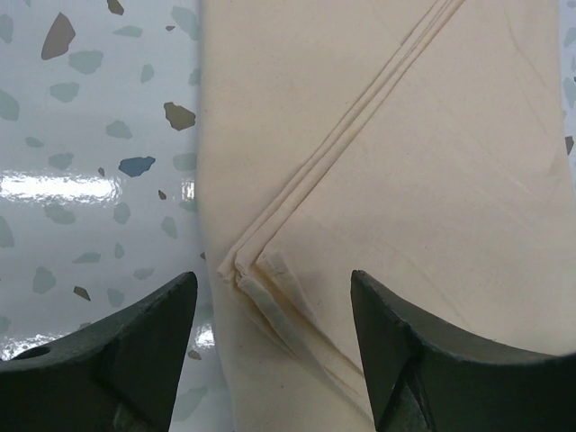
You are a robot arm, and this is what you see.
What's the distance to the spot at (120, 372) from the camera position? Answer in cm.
8.0 centimetres
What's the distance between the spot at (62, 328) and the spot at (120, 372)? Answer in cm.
13.9 centimetres
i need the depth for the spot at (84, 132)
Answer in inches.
7.6 inches
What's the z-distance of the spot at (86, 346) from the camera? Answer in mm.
75 millimetres
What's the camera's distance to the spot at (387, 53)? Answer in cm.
25.4 centimetres
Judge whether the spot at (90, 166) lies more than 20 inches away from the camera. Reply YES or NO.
NO
